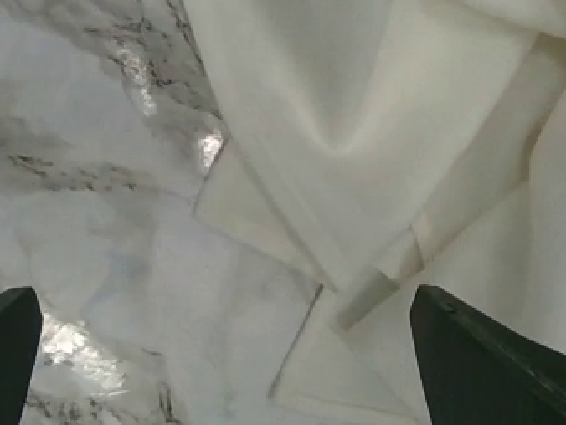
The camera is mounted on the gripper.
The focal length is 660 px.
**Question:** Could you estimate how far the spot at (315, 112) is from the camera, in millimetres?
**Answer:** 269 millimetres

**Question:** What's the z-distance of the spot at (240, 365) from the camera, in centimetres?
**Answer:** 29.2 centimetres

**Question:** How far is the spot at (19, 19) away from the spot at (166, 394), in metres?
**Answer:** 0.164 metres

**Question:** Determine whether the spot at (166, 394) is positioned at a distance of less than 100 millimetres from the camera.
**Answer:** no

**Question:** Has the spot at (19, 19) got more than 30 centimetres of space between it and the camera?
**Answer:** no

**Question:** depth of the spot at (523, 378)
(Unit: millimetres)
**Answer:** 93 millimetres

